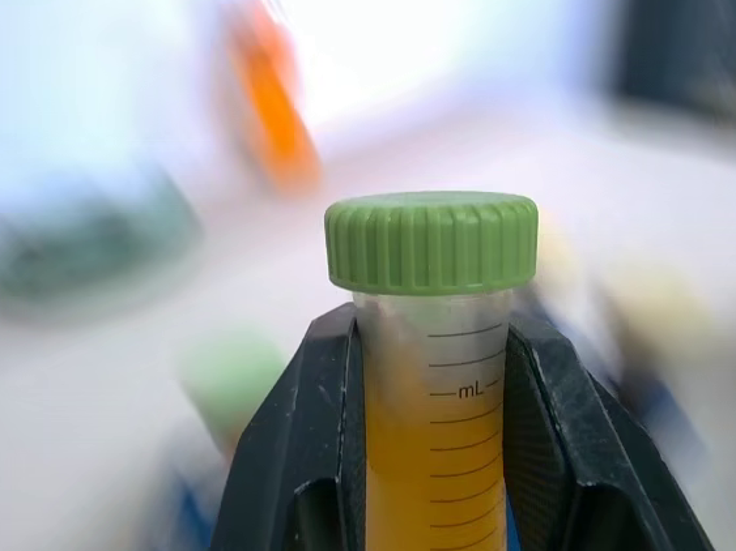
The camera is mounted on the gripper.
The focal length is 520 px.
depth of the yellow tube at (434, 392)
7.9 centimetres.
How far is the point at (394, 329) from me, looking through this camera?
7.8 centimetres.
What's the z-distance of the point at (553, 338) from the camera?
7.9 centimetres.
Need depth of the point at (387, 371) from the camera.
8.1 centimetres.
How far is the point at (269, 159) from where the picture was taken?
60.7 centimetres.
